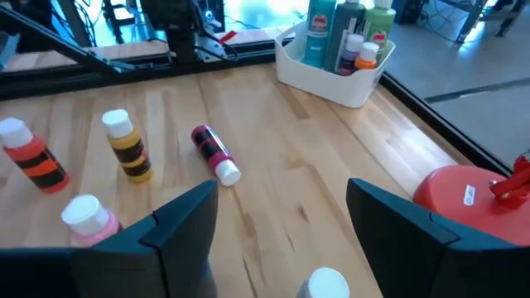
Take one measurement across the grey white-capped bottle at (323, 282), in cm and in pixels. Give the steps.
Actual span ≈ 2.8 cm
Opposite edges: (304, 282), (346, 282)
Span in pixels = 346 - 304 = 42 px
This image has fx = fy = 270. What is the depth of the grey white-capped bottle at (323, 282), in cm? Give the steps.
Depth = focal length × actual span / span in pixels = 270 × 2.8 / 42 = 18.0 cm
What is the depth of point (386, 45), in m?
0.477
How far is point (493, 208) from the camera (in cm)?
30.5
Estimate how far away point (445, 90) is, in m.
2.083
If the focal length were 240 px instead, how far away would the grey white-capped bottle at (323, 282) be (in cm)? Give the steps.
Depth = focal length × actual span / span in pixels = 240 × 2.8 / 42 = 16.0 cm
